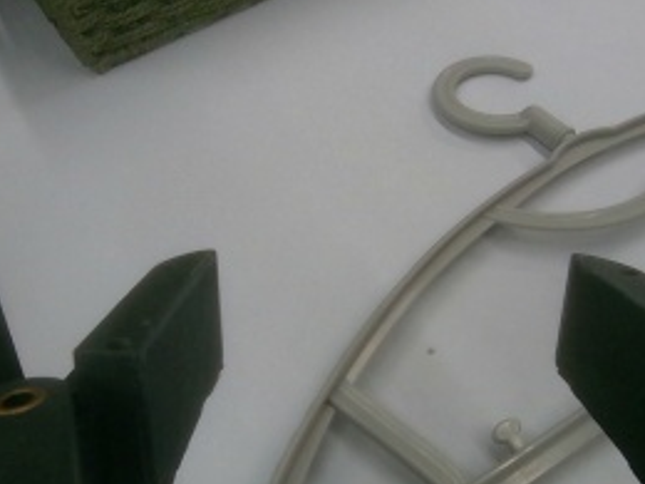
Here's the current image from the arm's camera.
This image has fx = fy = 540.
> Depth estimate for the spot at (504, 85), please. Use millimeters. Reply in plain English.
The camera sees the spot at (504, 85) at a depth of 289 mm.
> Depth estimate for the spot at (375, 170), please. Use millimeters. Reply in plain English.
The camera sees the spot at (375, 170) at a depth of 261 mm.
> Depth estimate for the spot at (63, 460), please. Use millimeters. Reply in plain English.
The camera sees the spot at (63, 460) at a depth of 58 mm.
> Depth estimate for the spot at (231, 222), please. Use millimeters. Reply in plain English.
The camera sees the spot at (231, 222) at a depth of 251 mm.
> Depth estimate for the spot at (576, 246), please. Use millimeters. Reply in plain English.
The camera sees the spot at (576, 246) at a depth of 223 mm.
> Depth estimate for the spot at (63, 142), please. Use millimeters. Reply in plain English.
The camera sees the spot at (63, 142) at a depth of 295 mm.
